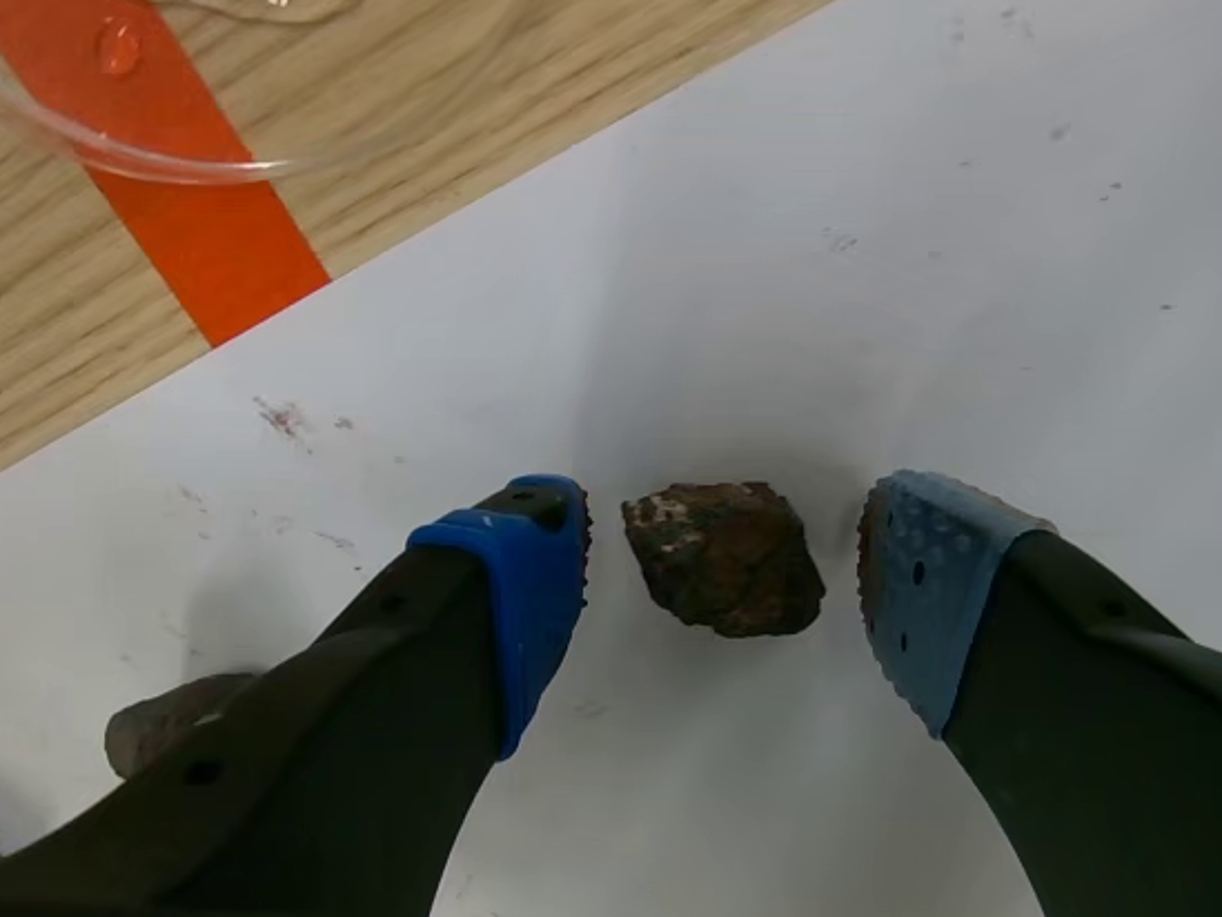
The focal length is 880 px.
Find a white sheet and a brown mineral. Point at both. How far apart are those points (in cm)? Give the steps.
White sheet: at (1000, 234), depth ~ 10.5 cm
Brown mineral: at (722, 557), depth ~ 11.4 cm
Gap across the image ~ 5.1 cm
Depth gap = 11.4 - 10.5 = 0.9 cm
Straight-line distance = sqrt(gap across the image**2 + depth gap**2) = sqrt(5.1**2 + 0.9**2) = 5.2 cm
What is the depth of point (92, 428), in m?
0.12
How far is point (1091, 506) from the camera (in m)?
0.12
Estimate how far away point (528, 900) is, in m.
0.16
